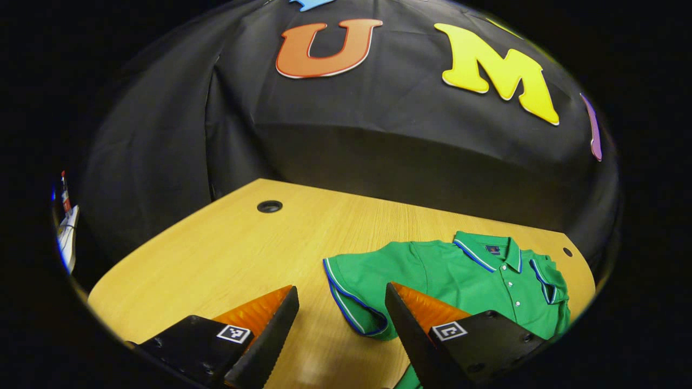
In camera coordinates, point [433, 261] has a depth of 21.5 cm.
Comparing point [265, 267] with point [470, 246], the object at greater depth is point [470, 246].
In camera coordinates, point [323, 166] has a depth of 41.3 cm.
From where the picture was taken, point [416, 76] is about 26.4 cm away.
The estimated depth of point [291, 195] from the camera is 39.6 cm.
